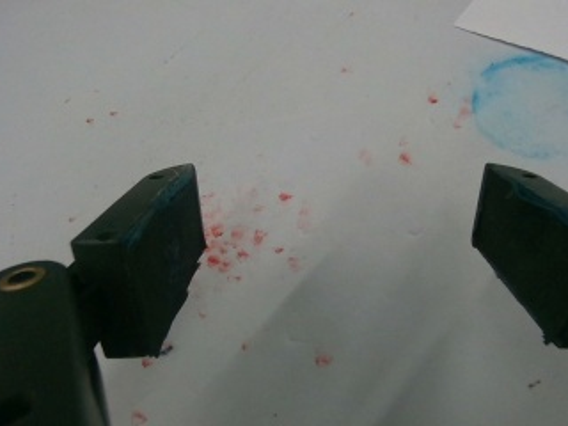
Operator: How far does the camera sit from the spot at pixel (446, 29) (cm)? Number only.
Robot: 16.1
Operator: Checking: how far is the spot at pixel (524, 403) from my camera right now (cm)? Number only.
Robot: 9.4
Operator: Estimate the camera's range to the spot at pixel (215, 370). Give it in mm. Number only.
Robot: 119
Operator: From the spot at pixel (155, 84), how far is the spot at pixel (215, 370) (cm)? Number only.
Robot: 13.8
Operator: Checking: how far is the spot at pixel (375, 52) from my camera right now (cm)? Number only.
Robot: 16.5
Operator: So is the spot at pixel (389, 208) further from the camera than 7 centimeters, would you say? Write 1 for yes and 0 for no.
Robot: 1
